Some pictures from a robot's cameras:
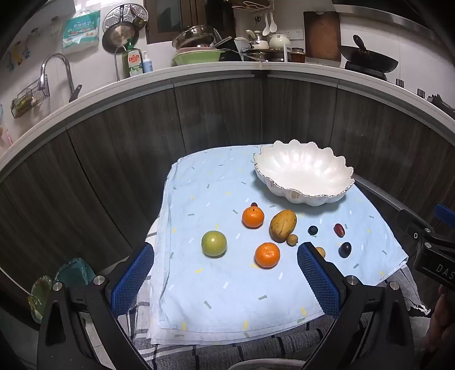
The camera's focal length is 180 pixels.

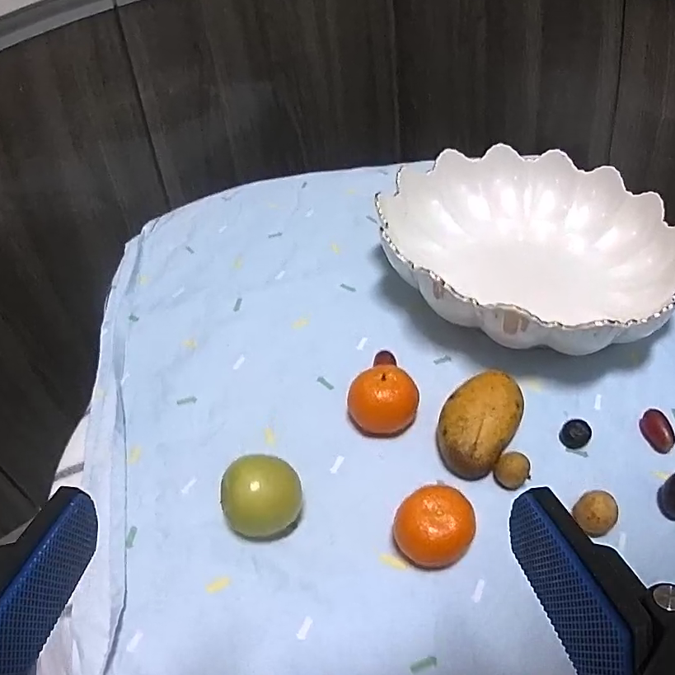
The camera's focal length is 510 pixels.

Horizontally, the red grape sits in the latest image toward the right.
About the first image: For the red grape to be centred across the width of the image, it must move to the left.
